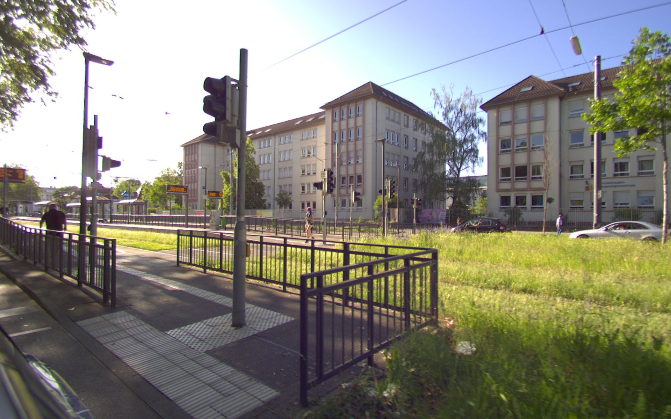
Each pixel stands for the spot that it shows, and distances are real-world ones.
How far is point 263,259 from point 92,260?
461cm

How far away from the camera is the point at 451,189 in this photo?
150 ft

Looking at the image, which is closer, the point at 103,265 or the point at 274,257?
the point at 103,265

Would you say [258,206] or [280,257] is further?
[258,206]

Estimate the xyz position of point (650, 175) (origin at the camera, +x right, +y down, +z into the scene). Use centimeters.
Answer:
(3022, -306, 3289)

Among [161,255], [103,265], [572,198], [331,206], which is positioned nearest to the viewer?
[103,265]

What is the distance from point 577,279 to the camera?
6.41 metres

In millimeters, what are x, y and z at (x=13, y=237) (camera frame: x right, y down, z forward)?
(-10530, 936, 11576)

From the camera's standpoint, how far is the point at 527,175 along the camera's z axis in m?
38.9

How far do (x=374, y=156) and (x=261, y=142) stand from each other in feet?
109

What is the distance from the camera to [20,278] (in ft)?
23.6

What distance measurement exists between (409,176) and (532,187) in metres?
19.5

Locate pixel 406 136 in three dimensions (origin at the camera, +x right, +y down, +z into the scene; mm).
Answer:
(11960, -10937, 54757)

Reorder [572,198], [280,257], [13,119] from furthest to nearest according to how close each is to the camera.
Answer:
[572,198], [13,119], [280,257]

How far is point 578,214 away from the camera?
36.5 meters

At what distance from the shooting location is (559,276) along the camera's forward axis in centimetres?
633

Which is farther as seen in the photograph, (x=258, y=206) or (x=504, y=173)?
(x=258, y=206)

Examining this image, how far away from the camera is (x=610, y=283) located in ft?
19.5

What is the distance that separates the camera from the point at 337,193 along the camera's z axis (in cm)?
4402

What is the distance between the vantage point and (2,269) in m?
8.72

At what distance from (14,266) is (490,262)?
41.5ft

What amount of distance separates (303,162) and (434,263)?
185 feet

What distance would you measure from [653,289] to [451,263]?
4.18 meters
